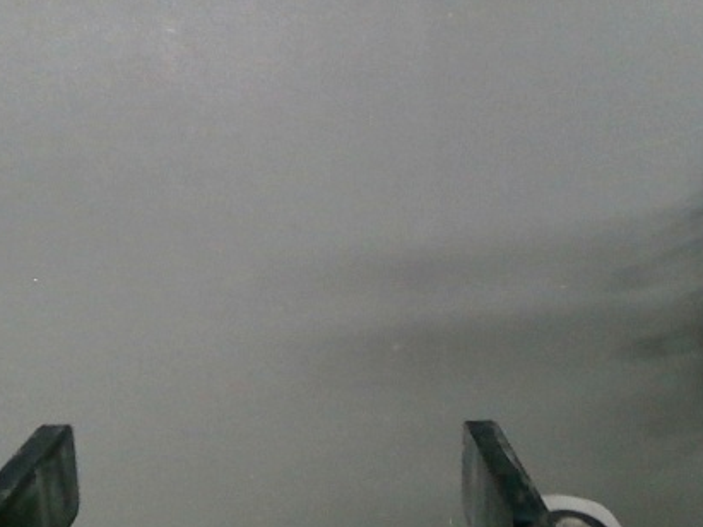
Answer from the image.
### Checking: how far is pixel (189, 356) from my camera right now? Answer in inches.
about 23.6 inches

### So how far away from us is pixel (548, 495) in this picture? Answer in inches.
about 25.5 inches

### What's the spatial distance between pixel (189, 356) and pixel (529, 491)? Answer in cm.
about 51.1 centimetres

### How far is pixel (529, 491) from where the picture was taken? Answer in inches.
about 4.9 inches

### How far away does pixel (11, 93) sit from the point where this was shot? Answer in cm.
about 53.8 centimetres

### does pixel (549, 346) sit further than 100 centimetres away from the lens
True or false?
false

